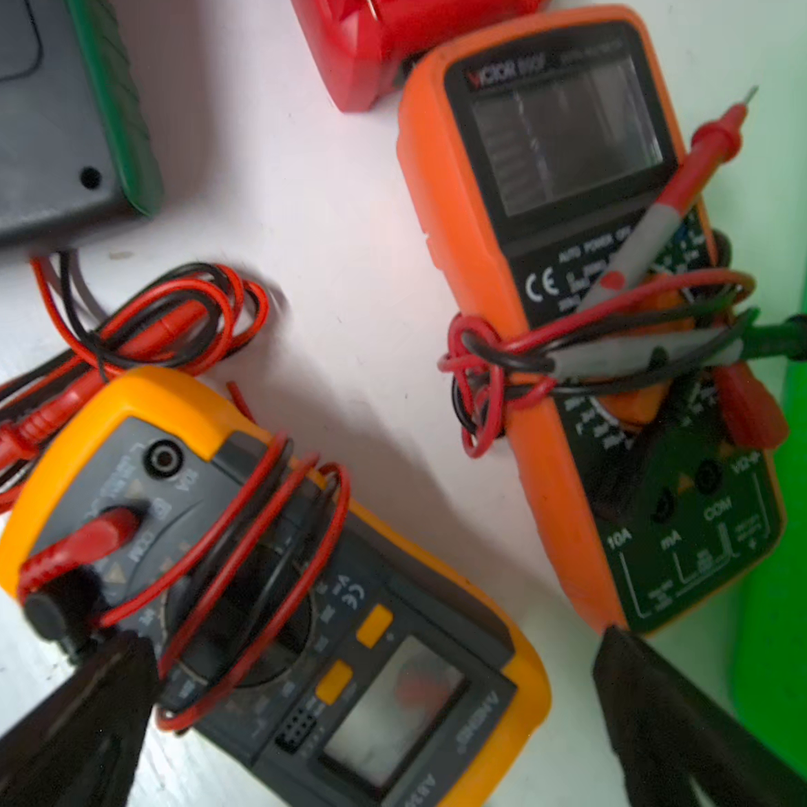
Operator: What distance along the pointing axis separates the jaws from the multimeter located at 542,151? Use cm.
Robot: 8.0 cm
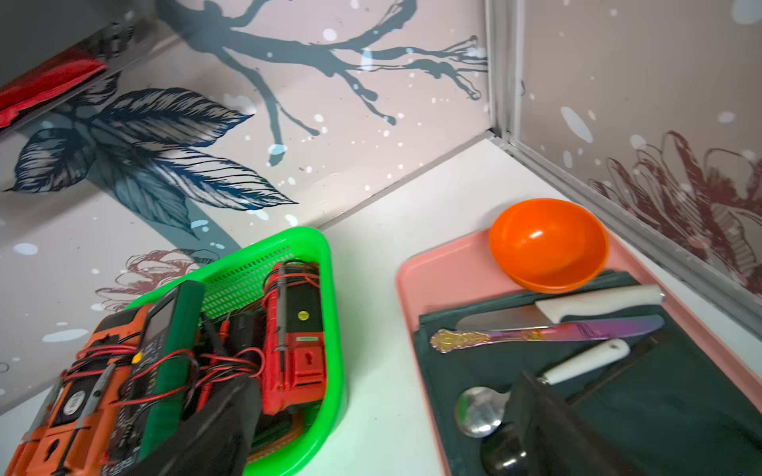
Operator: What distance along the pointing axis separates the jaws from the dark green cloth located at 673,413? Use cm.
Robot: 7.5 cm
